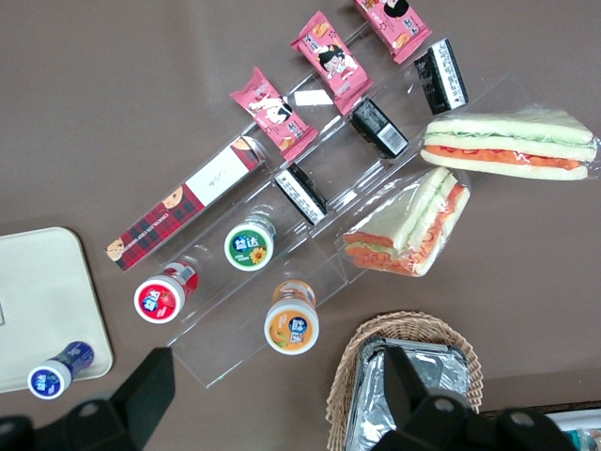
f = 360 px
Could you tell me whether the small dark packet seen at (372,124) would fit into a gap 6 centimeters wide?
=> yes
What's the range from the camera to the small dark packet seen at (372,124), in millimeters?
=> around 413 millimeters
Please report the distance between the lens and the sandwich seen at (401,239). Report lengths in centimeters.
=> around 32.2 centimeters
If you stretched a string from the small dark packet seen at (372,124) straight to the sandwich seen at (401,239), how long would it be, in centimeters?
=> around 15.7 centimeters
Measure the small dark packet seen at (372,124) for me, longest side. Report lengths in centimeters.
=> around 7.4 centimeters
